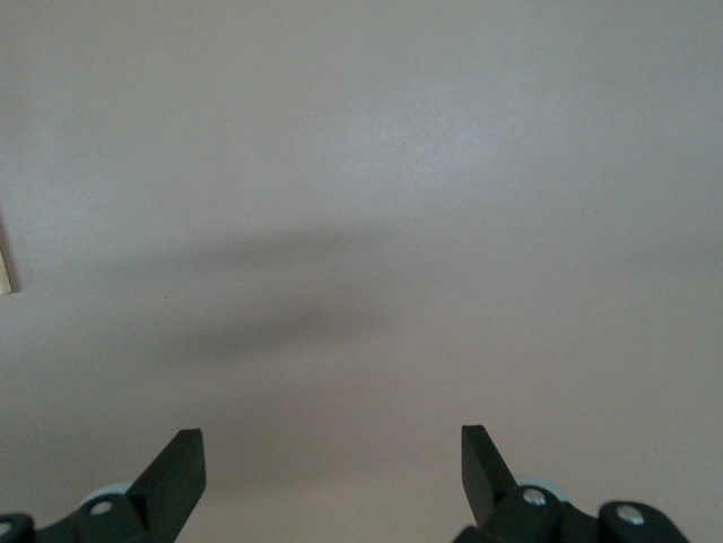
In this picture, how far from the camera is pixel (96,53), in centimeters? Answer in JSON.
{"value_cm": 47.9}

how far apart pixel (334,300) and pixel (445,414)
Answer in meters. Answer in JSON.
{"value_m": 0.208}

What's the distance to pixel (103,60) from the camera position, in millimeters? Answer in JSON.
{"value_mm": 480}

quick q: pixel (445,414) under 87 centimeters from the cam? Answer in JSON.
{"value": true}

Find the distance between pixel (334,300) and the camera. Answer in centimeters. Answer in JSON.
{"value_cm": 53.6}

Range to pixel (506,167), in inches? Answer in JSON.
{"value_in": 19.8}

